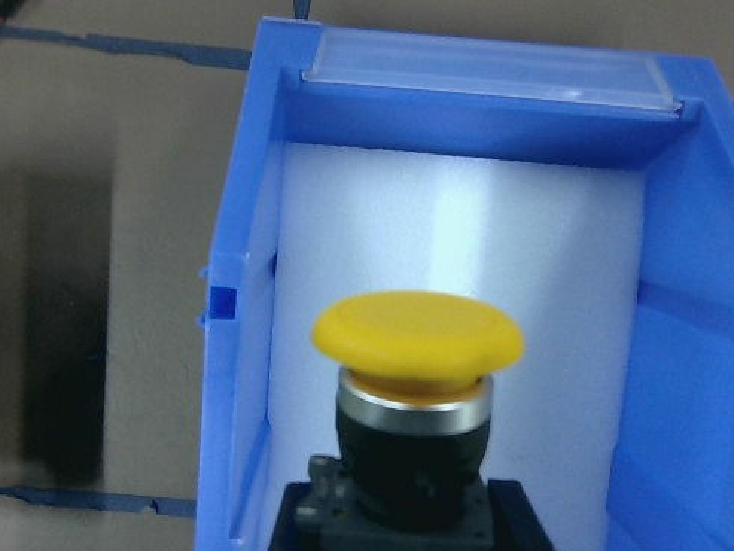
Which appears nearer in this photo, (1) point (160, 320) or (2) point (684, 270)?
(2) point (684, 270)

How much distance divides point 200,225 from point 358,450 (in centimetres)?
23.6

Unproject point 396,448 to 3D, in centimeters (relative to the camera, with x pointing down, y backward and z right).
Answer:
(3.3, -13.3, 0.6)

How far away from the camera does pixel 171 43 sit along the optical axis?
1.118ft

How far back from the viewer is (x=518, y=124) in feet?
0.981

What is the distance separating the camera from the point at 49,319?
0.354 m

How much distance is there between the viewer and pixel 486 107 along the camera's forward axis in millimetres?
289

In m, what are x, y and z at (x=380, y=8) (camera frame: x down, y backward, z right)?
(-0.133, -0.344, 0.007)

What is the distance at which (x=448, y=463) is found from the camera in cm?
13.5

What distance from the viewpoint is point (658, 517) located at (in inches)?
12.04

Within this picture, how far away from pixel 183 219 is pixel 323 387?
0.111m

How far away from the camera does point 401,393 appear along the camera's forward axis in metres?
0.136

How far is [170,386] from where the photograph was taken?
14.23 inches

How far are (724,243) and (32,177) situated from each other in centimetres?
31.8

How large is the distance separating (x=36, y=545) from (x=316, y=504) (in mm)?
302

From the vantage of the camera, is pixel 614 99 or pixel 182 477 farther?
pixel 182 477

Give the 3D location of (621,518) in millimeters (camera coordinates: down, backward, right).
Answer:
(117, -337, 123)

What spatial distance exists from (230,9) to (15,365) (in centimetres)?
21.3

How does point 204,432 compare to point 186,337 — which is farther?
point 186,337

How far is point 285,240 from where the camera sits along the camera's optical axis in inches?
12.91

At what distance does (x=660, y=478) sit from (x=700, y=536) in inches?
1.40

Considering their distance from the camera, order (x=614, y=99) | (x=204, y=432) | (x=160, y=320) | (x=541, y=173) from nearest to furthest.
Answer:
(x=204, y=432), (x=614, y=99), (x=541, y=173), (x=160, y=320)

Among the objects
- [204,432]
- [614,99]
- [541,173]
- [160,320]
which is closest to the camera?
[204,432]
